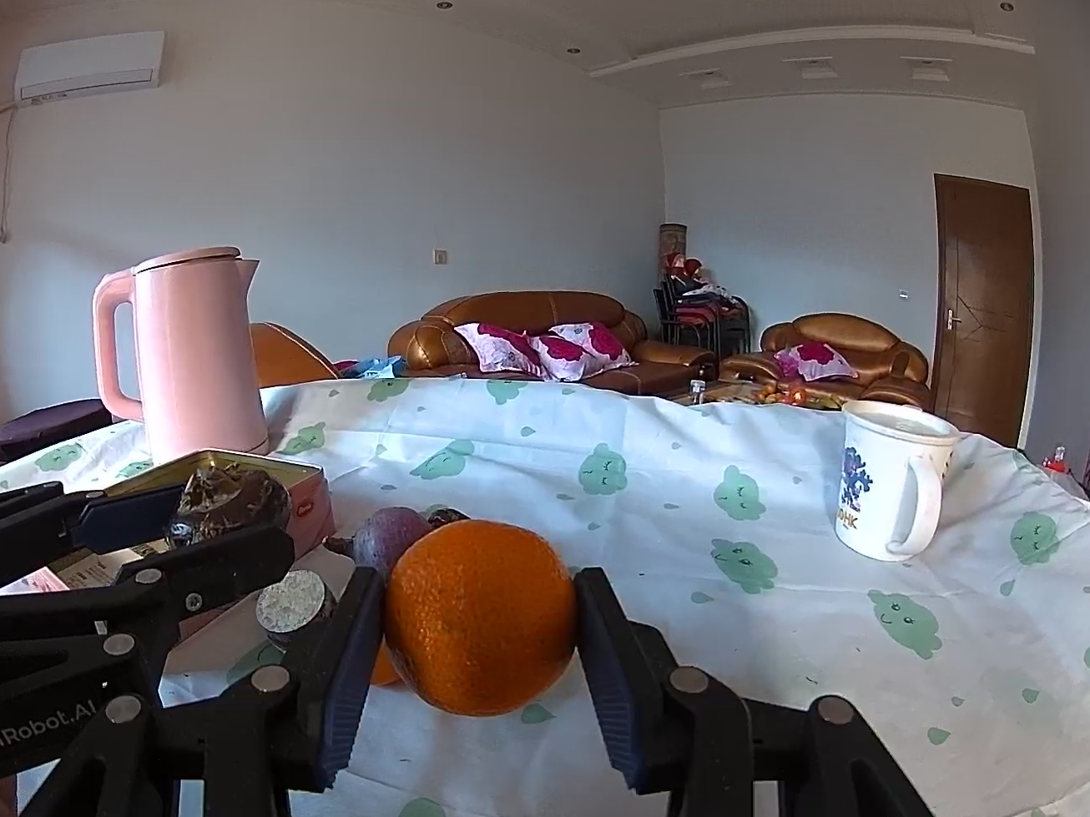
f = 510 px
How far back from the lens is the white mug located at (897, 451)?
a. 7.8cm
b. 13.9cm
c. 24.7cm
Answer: c
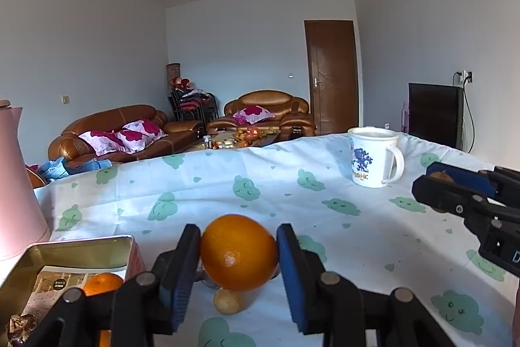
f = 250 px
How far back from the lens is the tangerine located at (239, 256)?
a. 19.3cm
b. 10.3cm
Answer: b
